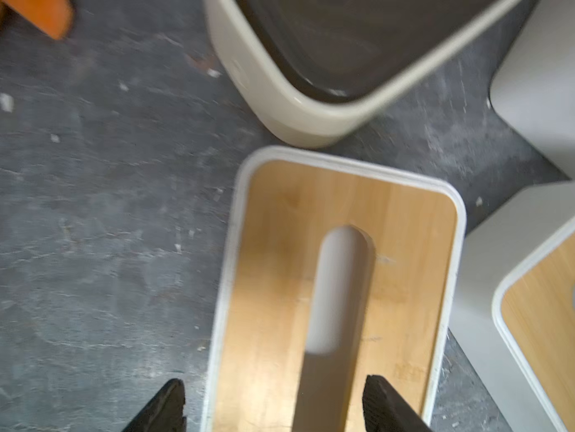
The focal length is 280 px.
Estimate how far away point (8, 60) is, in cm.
17.3
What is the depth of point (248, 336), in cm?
14.7
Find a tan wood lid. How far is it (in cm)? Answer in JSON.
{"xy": [275, 259], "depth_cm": 14.5}
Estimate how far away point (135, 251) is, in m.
0.19
